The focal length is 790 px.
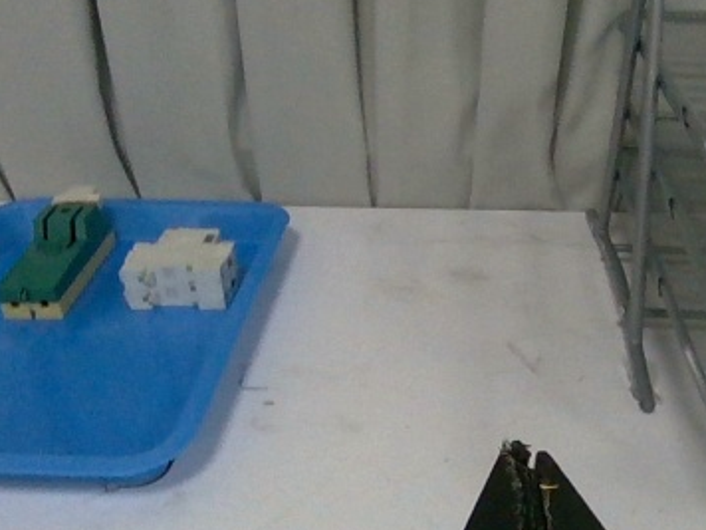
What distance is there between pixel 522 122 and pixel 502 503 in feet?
2.058

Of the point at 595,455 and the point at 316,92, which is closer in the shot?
the point at 595,455

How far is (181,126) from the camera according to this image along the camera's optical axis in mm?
723

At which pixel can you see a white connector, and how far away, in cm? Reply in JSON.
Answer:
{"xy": [177, 268], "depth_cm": 60.7}

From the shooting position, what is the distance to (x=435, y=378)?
1.748 feet

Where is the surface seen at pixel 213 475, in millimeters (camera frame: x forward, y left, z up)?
(467, 80, -122)

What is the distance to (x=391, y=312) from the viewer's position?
1.988 ft

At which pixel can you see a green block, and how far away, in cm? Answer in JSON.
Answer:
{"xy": [56, 257], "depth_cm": 64.0}

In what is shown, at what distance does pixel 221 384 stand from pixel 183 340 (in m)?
0.100

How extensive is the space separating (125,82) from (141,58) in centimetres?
2.8

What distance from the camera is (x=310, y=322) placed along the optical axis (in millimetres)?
601

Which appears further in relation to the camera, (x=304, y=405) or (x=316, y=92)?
(x=316, y=92)

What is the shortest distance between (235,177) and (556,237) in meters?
0.298

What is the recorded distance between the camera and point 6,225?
722 mm

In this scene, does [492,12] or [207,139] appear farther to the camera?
[207,139]

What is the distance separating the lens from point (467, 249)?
68.9 cm

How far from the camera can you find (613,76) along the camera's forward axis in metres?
0.650

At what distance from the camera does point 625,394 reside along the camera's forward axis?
0.506m

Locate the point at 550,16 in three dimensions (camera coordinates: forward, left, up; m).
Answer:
(0.621, -0.157, 0.197)
